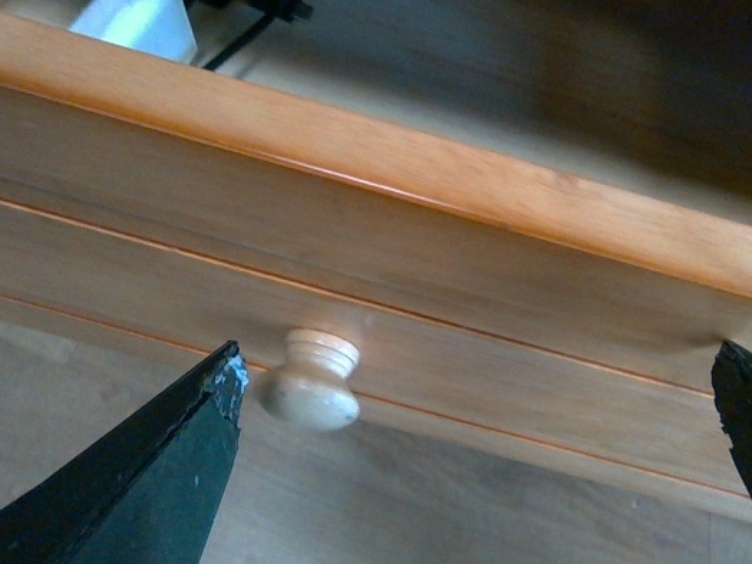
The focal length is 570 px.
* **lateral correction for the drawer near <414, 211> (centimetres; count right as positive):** -0.9
